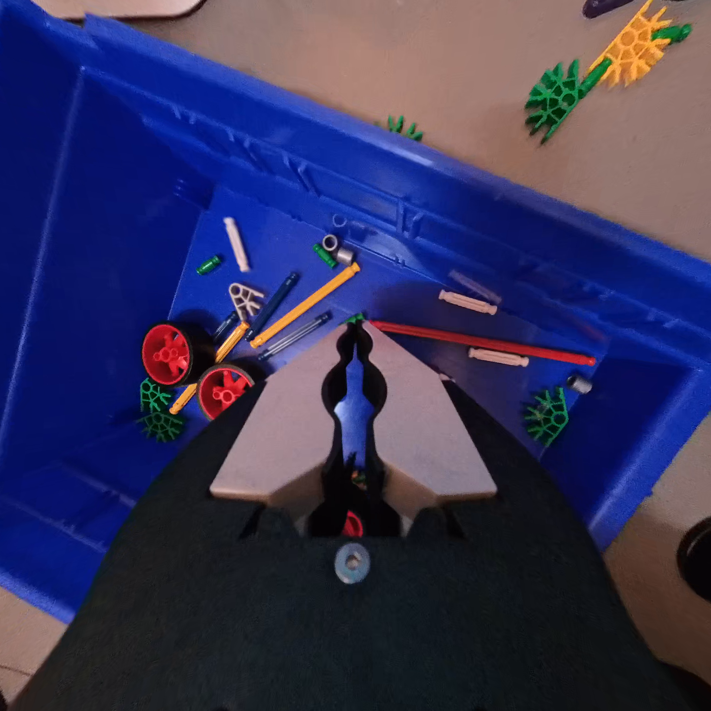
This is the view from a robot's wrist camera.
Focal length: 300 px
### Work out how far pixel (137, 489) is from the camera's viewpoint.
That's 7.1 in.

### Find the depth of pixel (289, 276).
Roughly 7.3 in from the viewpoint.

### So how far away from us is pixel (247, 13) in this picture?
I'd estimate 6.9 in.

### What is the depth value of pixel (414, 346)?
Estimated at 7.4 in.

